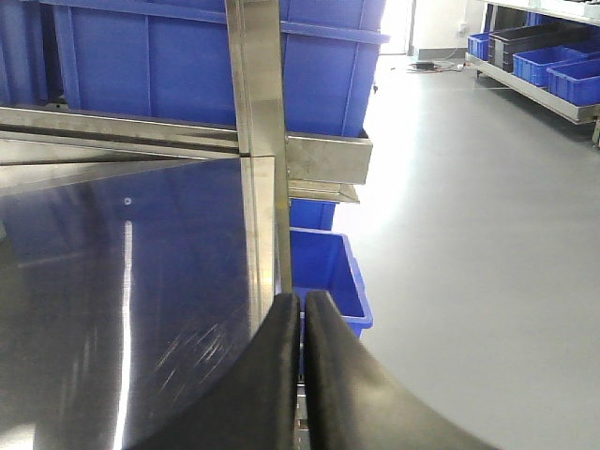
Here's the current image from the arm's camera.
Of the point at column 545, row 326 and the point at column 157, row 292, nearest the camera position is the point at column 157, row 292.
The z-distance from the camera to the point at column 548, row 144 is 2.79m.
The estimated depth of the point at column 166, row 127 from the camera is 0.66m.
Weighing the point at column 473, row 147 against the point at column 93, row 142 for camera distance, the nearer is the point at column 93, row 142.
